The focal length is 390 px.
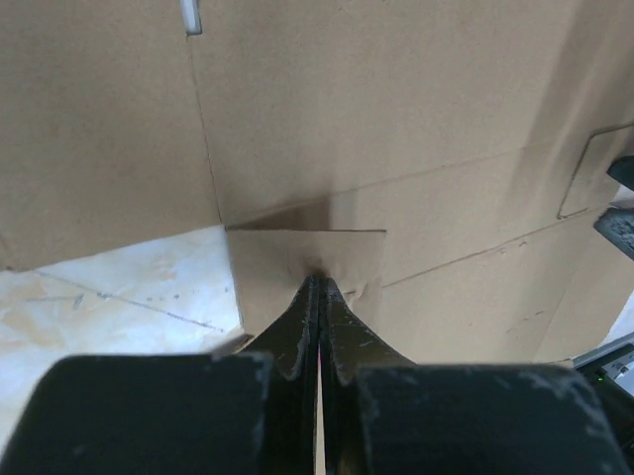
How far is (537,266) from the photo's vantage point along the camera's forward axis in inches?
10.45

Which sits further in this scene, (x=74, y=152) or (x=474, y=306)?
(x=474, y=306)

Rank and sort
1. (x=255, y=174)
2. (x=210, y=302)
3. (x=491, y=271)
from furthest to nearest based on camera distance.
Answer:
(x=491, y=271), (x=210, y=302), (x=255, y=174)

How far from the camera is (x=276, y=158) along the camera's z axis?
0.133m

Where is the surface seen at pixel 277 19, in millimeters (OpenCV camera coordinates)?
(-13, -62, 109)

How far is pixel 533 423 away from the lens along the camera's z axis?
0.100 ft

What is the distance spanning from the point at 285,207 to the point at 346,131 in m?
0.035

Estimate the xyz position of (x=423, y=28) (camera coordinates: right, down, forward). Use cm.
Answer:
(3.4, -7.1, 13.0)

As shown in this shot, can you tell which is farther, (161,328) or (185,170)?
(161,328)

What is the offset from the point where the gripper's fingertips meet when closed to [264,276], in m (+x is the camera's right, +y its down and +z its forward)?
(-0.024, -0.004, 0.007)

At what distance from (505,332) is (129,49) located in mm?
309

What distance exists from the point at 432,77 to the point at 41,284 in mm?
151

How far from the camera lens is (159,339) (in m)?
0.153

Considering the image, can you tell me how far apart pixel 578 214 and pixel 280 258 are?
210 mm

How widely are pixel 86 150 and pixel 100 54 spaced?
2.6 centimetres

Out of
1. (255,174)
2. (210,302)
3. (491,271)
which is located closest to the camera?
(255,174)

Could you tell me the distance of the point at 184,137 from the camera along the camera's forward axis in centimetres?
11.5

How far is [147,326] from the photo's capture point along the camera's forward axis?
0.481 ft

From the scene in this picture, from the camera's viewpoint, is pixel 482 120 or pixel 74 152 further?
pixel 482 120

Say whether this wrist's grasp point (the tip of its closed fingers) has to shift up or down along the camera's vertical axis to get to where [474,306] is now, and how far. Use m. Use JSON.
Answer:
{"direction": "down", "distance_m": 0.026}

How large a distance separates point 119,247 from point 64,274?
0.060ft

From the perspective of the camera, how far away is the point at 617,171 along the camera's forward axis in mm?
233

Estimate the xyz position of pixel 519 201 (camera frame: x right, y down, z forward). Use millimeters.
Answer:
(109, -20, 212)

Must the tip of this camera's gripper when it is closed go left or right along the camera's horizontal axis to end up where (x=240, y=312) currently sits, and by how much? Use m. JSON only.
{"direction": "left", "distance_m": 0.036}

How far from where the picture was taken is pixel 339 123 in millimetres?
136

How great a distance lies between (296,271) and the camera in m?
0.161

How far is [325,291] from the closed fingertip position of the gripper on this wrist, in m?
0.019
